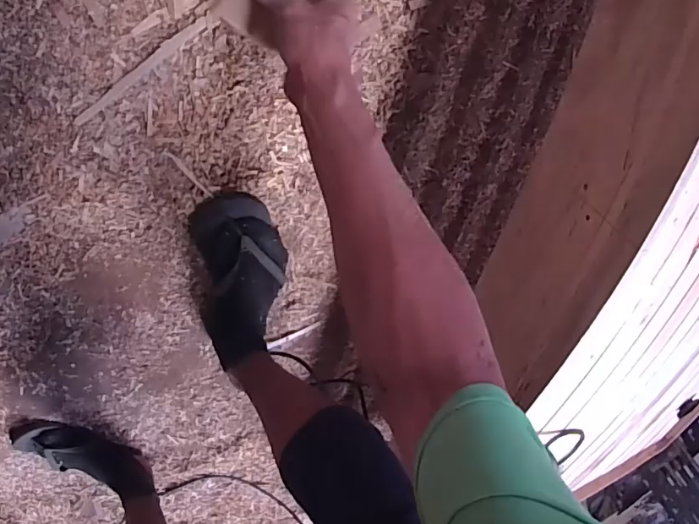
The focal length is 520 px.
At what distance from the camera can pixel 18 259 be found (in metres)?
0.531

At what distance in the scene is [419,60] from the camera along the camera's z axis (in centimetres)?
63.0

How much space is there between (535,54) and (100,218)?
2.151ft

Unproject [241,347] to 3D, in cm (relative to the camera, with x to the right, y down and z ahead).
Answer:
(-15.0, 12.1, 71.0)

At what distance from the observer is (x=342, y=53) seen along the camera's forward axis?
0.388 metres

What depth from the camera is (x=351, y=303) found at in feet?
1.274

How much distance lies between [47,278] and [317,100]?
43.3 cm

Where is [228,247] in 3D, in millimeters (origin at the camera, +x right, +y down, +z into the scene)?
(-158, -19, 669)

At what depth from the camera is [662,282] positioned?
1.805ft

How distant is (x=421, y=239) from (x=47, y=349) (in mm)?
585

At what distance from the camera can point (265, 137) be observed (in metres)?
0.615

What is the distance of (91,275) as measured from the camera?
620 millimetres

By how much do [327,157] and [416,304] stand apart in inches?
5.21

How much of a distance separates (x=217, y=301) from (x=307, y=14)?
1.408ft

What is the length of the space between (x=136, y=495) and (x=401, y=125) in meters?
0.748

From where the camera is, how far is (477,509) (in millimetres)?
243

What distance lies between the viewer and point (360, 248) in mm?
376

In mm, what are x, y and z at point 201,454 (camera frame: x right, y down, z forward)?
(-303, 406, 1001)
